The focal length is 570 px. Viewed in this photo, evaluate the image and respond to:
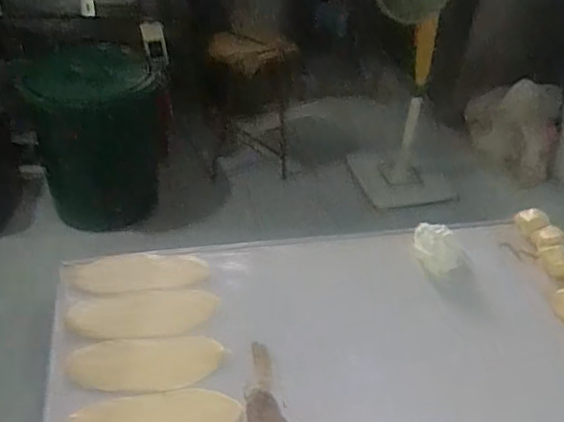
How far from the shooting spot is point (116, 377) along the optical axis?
684 mm

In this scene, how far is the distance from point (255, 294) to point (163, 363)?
15.9 centimetres

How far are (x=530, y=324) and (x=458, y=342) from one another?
4.39 inches

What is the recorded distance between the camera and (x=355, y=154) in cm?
249.7

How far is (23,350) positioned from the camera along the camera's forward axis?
1.770 m

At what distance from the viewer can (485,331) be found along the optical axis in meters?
0.776

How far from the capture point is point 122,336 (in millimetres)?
727

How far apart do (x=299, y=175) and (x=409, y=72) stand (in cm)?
64.4

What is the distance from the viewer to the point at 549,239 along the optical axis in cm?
92.2

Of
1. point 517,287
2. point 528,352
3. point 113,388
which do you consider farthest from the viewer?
point 517,287

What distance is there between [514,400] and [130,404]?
0.461 metres

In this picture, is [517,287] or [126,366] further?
[517,287]

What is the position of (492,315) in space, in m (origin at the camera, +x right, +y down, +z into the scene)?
(0.296, 0.146, 0.800)

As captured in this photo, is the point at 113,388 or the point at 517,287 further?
the point at 517,287

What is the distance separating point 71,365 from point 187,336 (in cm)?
14.3

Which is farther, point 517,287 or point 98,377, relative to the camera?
point 517,287

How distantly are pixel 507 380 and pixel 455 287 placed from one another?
162 millimetres

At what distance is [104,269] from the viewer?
2.675 ft

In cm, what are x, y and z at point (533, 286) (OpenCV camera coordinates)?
(37.8, 11.3, 85.5)

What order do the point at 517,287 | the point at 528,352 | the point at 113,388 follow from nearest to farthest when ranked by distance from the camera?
1. the point at 113,388
2. the point at 528,352
3. the point at 517,287

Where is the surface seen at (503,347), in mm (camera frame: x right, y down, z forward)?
(293, 181, 755)

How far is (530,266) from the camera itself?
0.895 meters

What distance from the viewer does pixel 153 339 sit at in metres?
0.726
